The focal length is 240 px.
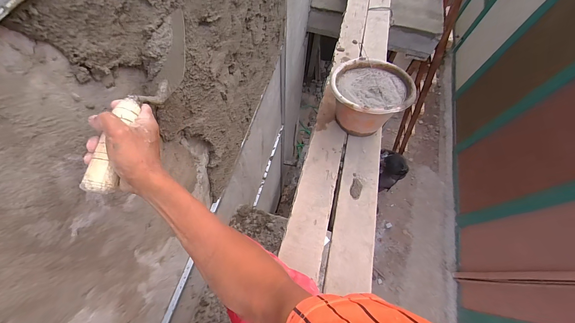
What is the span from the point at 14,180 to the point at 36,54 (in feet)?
0.463

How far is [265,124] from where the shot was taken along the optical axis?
1460mm

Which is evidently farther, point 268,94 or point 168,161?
point 268,94

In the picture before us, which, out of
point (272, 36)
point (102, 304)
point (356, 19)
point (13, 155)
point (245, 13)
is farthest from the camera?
point (356, 19)

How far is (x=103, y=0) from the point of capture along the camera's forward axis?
11.70 inches

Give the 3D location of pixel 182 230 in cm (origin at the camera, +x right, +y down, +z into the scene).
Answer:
(-13.3, 8.8, 30.6)

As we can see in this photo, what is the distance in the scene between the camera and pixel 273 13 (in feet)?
3.254

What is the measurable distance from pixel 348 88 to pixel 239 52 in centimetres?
35.8

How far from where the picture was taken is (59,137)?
0.303 m

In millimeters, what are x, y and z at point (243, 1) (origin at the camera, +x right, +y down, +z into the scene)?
(-125, -458, 692)

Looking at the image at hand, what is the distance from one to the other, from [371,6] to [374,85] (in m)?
0.911

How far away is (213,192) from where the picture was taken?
86.7cm

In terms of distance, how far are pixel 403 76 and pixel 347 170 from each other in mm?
353

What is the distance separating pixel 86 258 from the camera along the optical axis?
401mm

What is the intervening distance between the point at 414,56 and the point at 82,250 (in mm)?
2596

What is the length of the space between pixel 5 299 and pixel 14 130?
0.213 metres

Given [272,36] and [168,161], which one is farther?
[272,36]

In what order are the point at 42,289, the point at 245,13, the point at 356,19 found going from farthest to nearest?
the point at 356,19 > the point at 245,13 > the point at 42,289

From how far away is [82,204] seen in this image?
0.363 meters

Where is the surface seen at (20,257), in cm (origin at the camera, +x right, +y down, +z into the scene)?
(-33.0, 11.9, 30.0)

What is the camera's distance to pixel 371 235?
2.205 feet

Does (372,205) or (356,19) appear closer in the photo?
(372,205)

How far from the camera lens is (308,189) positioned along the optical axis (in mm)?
743
